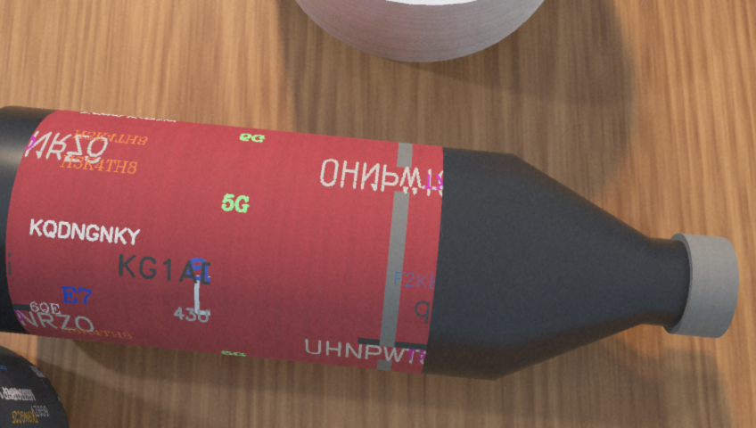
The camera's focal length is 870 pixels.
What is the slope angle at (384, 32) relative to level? Roughly 84 deg
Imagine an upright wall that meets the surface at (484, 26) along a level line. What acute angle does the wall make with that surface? Roughly 5 deg
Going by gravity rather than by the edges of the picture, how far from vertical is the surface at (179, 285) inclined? Roughly 58 deg
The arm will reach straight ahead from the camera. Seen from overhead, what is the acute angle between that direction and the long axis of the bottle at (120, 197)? Roughly 88 deg
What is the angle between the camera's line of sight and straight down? Roughly 13 deg
